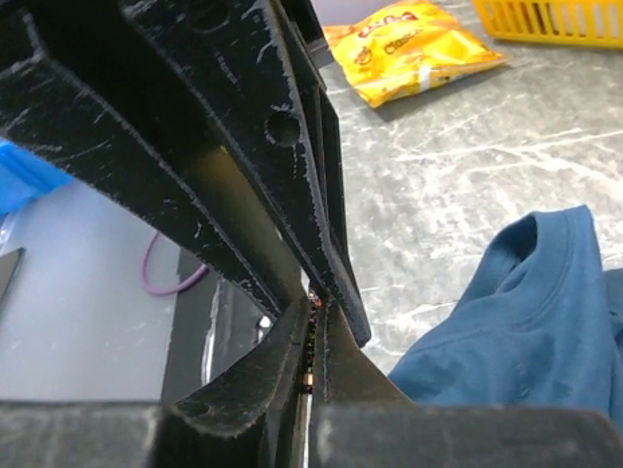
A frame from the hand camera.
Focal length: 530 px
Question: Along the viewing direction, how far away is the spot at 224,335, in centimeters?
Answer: Estimated at 52.4 centimeters.

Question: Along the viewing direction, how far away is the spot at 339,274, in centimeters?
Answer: Estimated at 14.8 centimeters.

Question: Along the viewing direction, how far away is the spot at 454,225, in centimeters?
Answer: Estimated at 48.2 centimeters.

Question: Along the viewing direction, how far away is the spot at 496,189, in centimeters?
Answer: Estimated at 48.5 centimeters.

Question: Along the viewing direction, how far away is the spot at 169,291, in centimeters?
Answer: Estimated at 59.7 centimeters.

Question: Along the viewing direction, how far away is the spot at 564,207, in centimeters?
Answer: Estimated at 44.1 centimeters.

